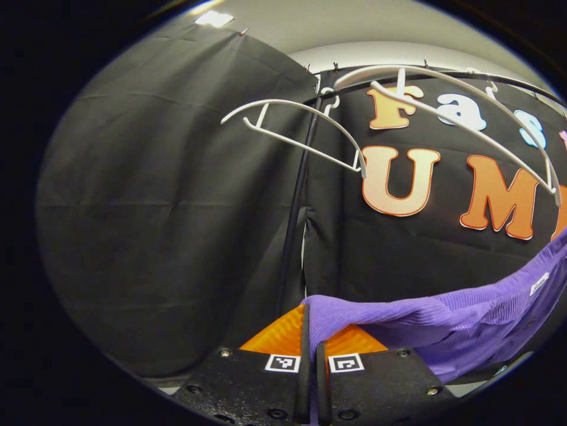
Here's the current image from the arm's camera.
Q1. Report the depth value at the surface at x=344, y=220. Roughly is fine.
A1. 81 cm

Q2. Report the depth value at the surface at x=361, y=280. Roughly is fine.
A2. 74 cm

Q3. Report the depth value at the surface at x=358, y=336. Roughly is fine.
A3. 8 cm

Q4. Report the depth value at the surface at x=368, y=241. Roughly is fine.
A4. 71 cm

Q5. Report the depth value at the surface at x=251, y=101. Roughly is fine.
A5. 65 cm

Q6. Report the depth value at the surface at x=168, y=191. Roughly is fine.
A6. 49 cm

